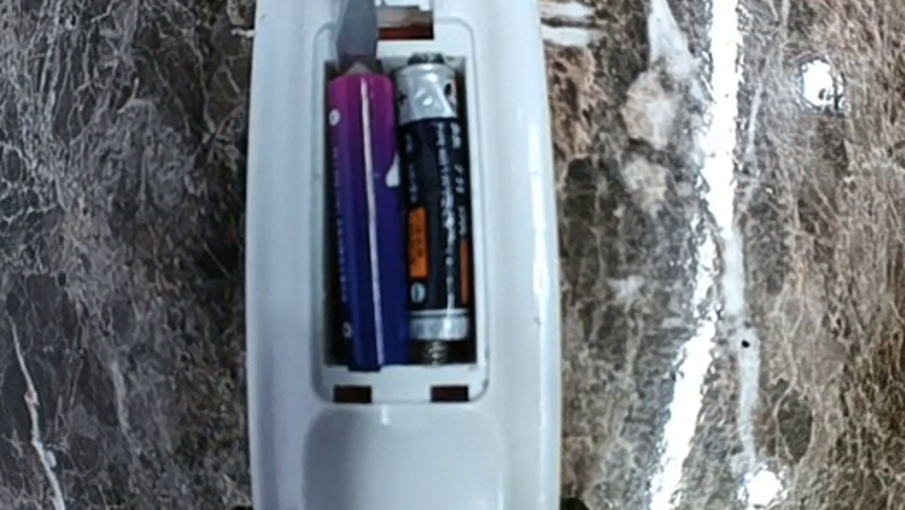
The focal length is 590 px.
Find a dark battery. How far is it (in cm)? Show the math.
Position in the image: (430, 128)
Edges: (427, 55), (446, 359)
Apparent size = sqrt((446 - 427)**2 + (359 - 55)**2) = 305 px
Actual size ~ 4.5 cm
Distance from the camera = focal length * actual size / apparent size = 590 * 4.5 / 305 = 8.7 cm
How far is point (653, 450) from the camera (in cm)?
10.4
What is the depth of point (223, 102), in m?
0.119
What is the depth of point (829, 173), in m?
0.096
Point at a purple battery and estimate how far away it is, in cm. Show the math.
Position in the image: (368, 216)
Edges: (359, 72), (376, 369)
Apparent size = sqrt((376 - 359)**2 + (369 - 72)**2) = 297 px
Actual size ~ 4.3 cm
Distance from the camera = focal length * actual size / apparent size = 590 * 4.3 / 297 = 8.5 cm
